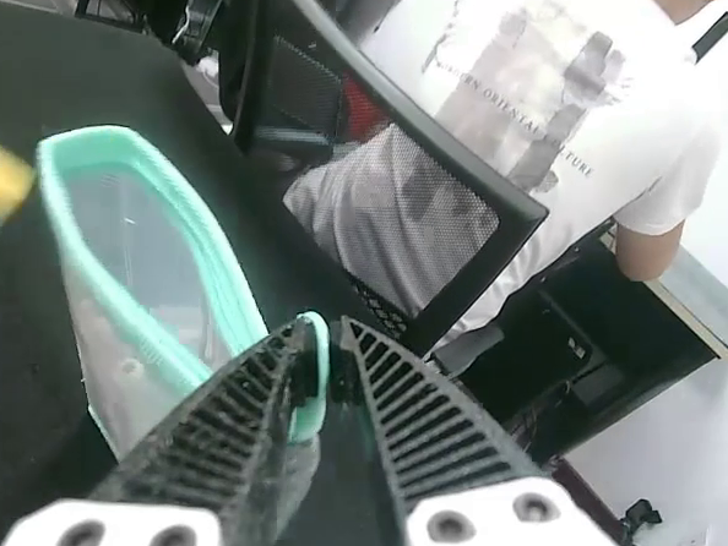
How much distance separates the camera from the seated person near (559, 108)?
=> The camera is 655 mm from the seated person near (559, 108).
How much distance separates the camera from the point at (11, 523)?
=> The camera is 274 mm from the point at (11, 523).
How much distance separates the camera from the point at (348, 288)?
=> The camera is 565 mm from the point at (348, 288).
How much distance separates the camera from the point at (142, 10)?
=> The camera is 1880 mm from the point at (142, 10).
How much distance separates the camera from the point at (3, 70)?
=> The camera is 509 mm from the point at (3, 70).
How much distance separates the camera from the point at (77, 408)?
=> The camera is 331 mm from the point at (77, 408).
